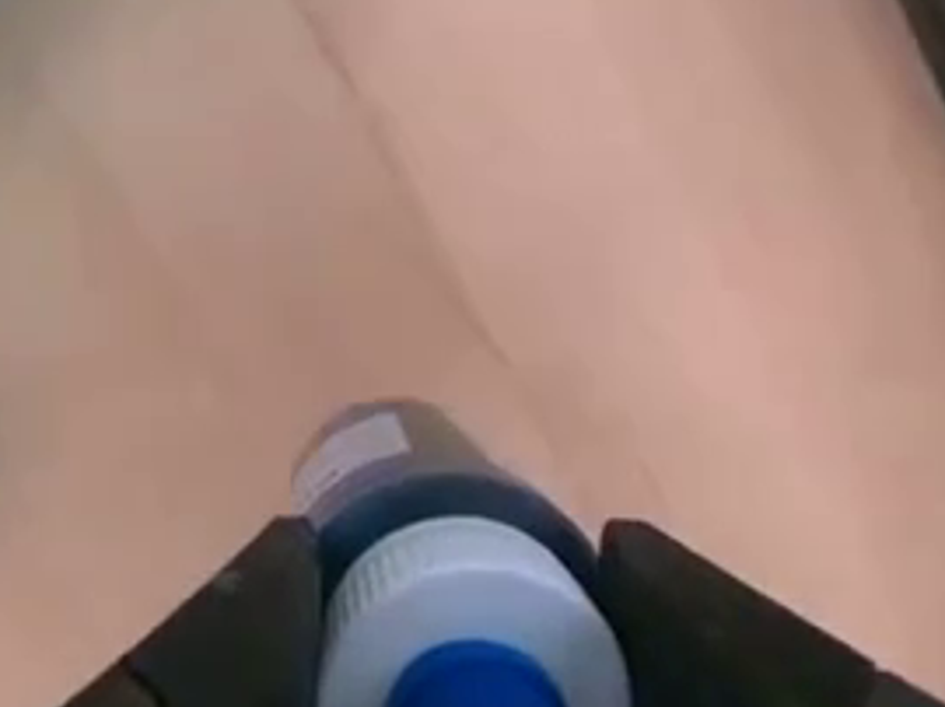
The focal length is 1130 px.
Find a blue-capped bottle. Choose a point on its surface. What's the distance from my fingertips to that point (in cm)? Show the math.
Where the fingertips would meet: at (451, 607), depth ≈ 10.9 cm
Blue-capped bottle: at (474, 701), depth ≈ 8.5 cm
Ahead = object depth - fingertip depth = 8.5 - 10.9 = -2.4 cm
Right of the fingertips ≈ 0.0 cm
Down from the fingertips ≈ 0.3 cm
Total distance = √(ahead² + right² + down²) = √((-2.4)² + 0.0² + 0.3²) = 2.4 cm
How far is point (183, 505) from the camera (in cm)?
23.3
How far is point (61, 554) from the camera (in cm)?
23.4
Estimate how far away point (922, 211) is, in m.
0.226
